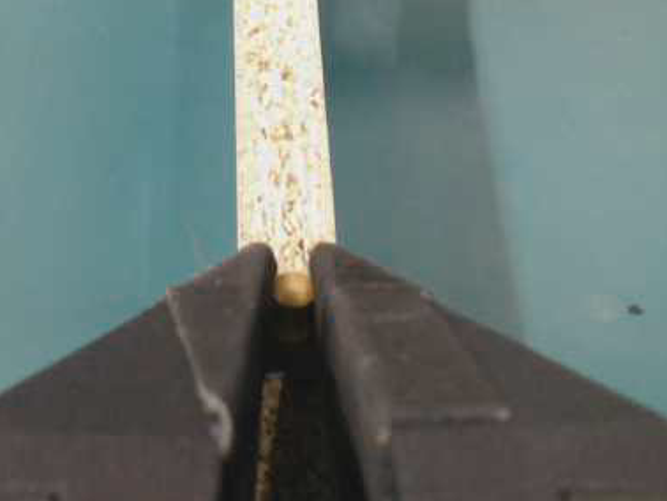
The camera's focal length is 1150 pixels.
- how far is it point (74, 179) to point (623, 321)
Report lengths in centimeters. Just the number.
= 9.5
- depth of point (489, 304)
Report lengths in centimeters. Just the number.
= 18.6
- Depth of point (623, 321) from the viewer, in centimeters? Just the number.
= 18.3
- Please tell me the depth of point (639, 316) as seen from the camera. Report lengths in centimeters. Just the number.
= 18.4
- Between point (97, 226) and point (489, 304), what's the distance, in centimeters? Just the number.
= 6.6
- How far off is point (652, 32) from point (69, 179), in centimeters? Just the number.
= 10.8
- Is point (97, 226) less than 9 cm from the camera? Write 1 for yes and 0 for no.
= 0
